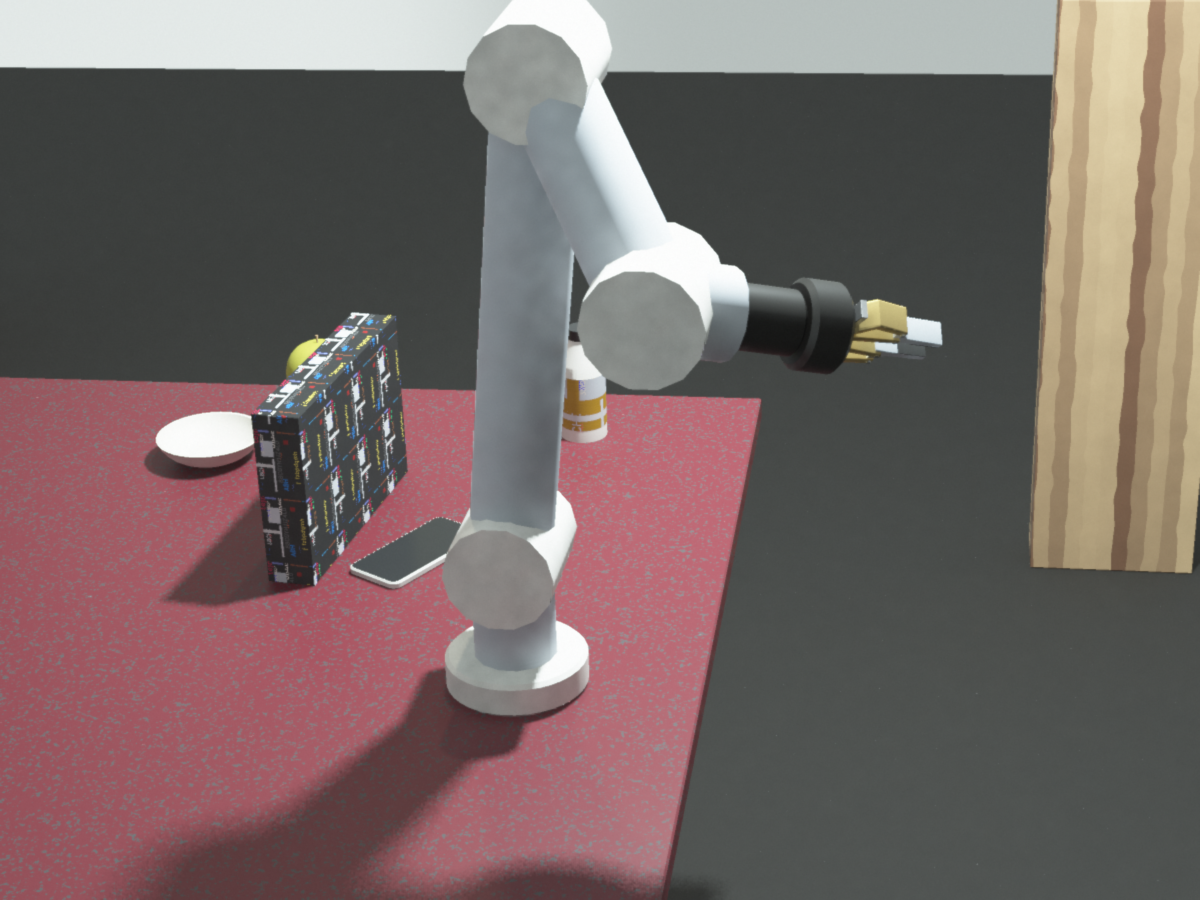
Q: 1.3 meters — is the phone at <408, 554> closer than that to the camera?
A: no
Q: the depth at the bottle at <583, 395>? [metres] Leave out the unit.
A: 2.69
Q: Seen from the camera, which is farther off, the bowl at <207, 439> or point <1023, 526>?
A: point <1023, 526>
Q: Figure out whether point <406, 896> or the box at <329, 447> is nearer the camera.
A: point <406, 896>
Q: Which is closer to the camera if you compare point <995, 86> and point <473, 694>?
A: point <473, 694>
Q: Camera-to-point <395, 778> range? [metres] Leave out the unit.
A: 2.08
